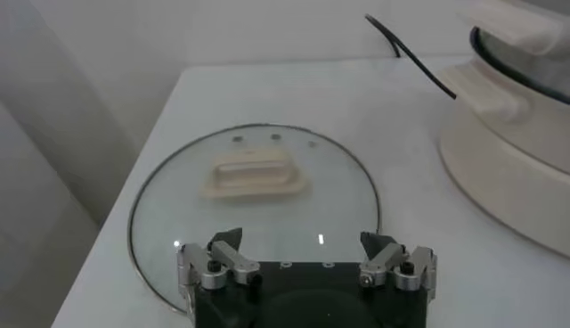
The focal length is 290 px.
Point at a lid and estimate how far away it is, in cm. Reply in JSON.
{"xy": [268, 179], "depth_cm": 31.8}
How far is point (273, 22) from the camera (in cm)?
56.7
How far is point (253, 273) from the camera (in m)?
0.14
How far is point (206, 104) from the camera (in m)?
0.50
